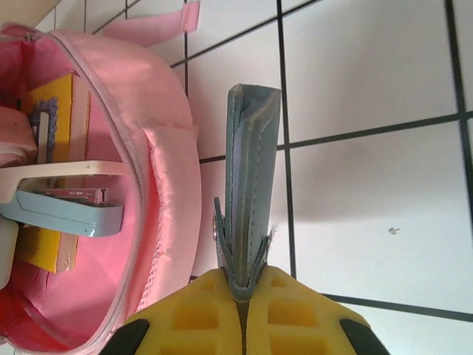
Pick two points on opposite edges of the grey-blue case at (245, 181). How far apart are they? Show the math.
True span ≈ 5.8 cm
Edge pixels: (237, 301), (252, 85)
Span in pixels = √((252 − 237)² + (301 − 85)²) = 217 px
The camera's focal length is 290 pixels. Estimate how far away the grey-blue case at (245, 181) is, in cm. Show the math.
Depth = focal length × true span / span in pixels = 290 × 5.8 / 217 = 7.8 cm
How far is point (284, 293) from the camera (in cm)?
7.3
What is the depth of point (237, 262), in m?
0.076
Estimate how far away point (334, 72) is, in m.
0.191
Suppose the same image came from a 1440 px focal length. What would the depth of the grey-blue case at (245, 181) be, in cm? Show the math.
Depth = focal length × true span / span in pixels = 1440 × 5.8 / 217 = 38.5 cm
